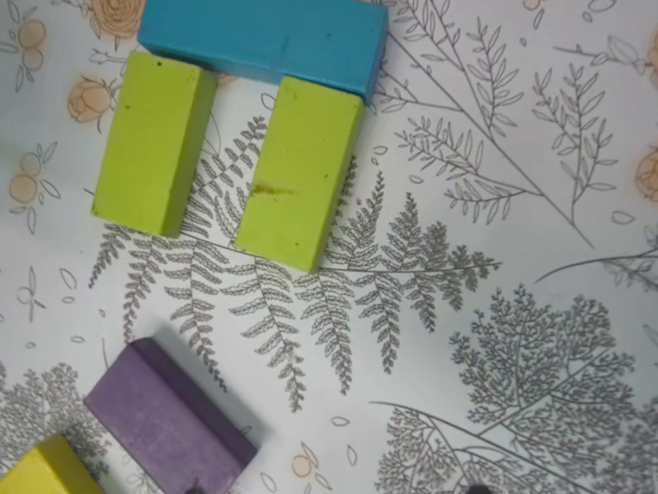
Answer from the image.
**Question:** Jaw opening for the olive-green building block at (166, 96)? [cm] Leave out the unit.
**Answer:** 3.4

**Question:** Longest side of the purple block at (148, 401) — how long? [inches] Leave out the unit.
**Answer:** 2.3

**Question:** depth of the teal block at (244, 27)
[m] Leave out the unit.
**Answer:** 0.167

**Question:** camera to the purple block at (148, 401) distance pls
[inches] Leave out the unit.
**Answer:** 6.6

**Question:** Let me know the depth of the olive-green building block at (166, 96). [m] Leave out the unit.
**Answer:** 0.170

